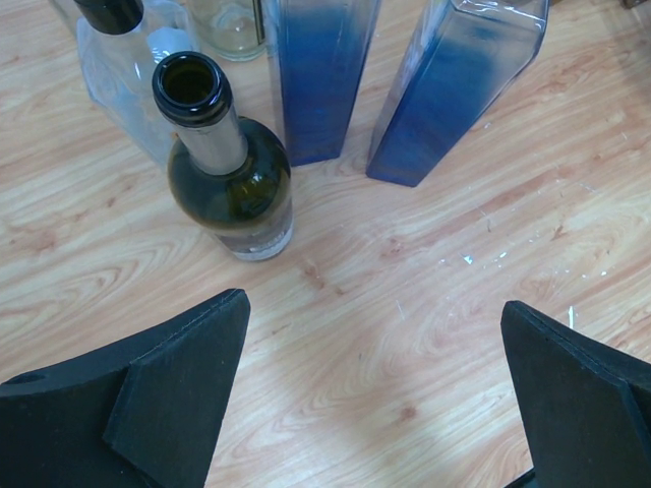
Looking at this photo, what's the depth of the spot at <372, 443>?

Roughly 431 mm.

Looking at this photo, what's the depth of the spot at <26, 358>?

Roughly 428 mm.

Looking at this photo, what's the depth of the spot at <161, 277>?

Roughly 446 mm.

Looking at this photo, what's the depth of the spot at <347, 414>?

Roughly 434 mm.

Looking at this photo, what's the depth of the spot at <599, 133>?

Roughly 501 mm.

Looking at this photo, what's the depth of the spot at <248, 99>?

Roughly 481 mm.

